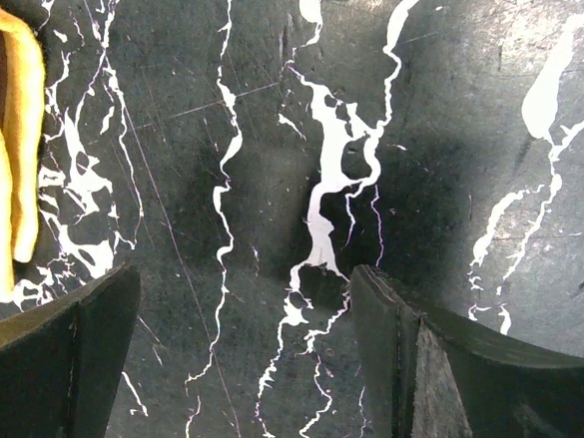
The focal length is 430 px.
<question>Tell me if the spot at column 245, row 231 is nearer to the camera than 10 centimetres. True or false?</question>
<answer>false</answer>
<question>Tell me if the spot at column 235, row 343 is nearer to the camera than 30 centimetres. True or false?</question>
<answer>true</answer>
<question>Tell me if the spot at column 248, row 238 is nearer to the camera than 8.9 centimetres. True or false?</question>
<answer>false</answer>
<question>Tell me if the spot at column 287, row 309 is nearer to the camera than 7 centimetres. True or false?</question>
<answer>false</answer>
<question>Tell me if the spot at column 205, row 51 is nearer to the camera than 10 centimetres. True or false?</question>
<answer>false</answer>
